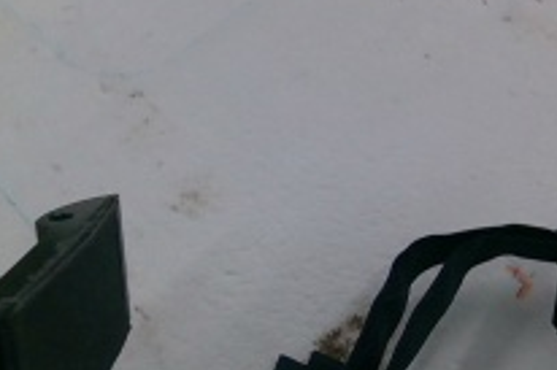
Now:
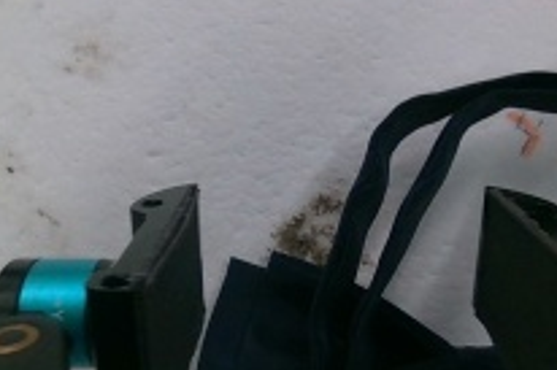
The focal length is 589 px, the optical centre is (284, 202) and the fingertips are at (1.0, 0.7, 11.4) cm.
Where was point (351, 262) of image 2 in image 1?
[371, 352]
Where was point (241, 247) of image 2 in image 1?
[289, 349]
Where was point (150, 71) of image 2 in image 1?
[234, 214]
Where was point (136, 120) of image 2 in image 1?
[219, 248]
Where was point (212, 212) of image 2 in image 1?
[267, 320]
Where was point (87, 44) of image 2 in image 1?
[191, 192]
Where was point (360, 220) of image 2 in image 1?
[380, 321]
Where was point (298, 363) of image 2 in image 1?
out of view
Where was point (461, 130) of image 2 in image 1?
[465, 267]
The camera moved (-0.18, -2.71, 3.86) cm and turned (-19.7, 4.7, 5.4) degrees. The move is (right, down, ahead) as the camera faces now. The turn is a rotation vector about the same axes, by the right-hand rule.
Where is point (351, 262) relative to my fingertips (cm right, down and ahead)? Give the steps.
Match in image 1: (371, 352)
Lens distortion: small
With the camera's turn undone = (371, 352) rotated by (19.7, -4.7, -5.4) degrees = (324, 140)
Shift in y = 140 - 262 = -122 px
Pixels from centre = 140 - 202 = -62 px
Depth = (focal length · move down - pixels from centre · move ahead) / shift = (589 · (-2.71) - (-62) · 3.86) / (-122) = (-1596.19 - (-239.32)) / (-122) = -1356.87 / (-122) = 11.1 cm
Right of the camera = (x - centre x) · depth / focal length = (351 - 284) · 11.1 / 589 = 1.3 cm
Down from the camera = (y - centre y) · depth / focal length = (262 - 202) · 11.1 / 589 = 1.1 cm
From the fingertips = (right, down, depth) - fingertips = (1.3, 1.1, 11.1) - (1.0, 0.7, 11.4) = (0.3, 0.4, -0.3) cm
Between the fingers? yes
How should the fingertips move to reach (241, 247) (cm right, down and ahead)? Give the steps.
Match in image 1: (289, 349)
Lens distortion: small
With the camera's turn undone = (289, 349) rotated by (19.7, -4.7, -5.4) degrees = (245, 145)
Shift in y = 145 - 247 = -102 px
Pixels from centre = 145 - 202 = -57 px
Depth = (focal length · move down - pixels from centre · move ahead) / shift = (589 · (-2.71) - (-57) · 3.86) / (-102) = (-1596.19 - (-220.02)) / (-102) = -1376.17 / (-102) = 13.5 cm
Right of the camera = (x - centre x) · depth / focal length = (241 - 284) · 13.5 / 589 = -1.0 cm
Down from the camera = (y - centre y) · depth / focal length = (247 - 202) · 13.5 / 589 = 1.0 cm
From the fingertips = (right, down, depth) - fingertips = (-1.0, 1.0, 13.5) - (1.0, 0.7, 11.4) = (-2.0, 0.3, 2.1) cm
Between the fingers? no
